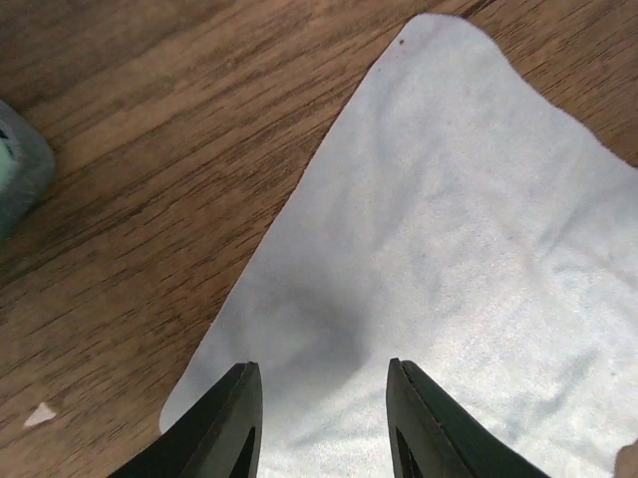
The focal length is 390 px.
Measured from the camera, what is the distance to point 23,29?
0.295 ft

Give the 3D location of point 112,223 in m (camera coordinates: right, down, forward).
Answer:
(-0.053, -0.005, 0.098)

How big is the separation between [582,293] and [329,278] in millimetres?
77

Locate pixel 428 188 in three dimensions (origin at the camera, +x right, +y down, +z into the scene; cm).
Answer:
(2.9, -1.5, 10.6)

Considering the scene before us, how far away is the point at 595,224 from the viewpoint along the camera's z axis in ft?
0.37

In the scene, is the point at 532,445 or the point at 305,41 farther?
the point at 532,445

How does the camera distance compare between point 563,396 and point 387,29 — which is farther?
point 563,396

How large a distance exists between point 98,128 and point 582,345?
5.88 inches

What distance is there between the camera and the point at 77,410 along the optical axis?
4.06 inches

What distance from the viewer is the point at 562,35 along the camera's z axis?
0.345 feet

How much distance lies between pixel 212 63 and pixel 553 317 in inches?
4.68

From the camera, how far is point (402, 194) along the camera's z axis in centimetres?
10.6

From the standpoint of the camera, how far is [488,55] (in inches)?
4.07

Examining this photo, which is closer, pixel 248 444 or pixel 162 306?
pixel 248 444

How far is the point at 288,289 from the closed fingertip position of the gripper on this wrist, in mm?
26

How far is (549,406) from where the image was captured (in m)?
0.12

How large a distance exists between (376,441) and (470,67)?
10.9 centimetres

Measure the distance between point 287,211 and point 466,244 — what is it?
51 millimetres

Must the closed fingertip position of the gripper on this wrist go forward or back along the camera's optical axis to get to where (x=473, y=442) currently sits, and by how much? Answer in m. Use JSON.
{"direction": "back", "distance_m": 0.039}

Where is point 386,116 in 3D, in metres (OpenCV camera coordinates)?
(0.017, -0.033, 0.103)

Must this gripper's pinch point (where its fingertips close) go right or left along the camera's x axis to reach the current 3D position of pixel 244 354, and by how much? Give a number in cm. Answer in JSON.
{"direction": "left", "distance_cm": 2.2}

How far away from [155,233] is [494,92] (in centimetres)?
9.8

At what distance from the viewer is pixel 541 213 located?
0.11 meters

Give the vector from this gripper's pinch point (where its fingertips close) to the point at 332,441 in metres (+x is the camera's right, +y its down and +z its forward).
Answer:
(0.002, 0.023, 0.018)

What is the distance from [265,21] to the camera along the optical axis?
0.10 meters
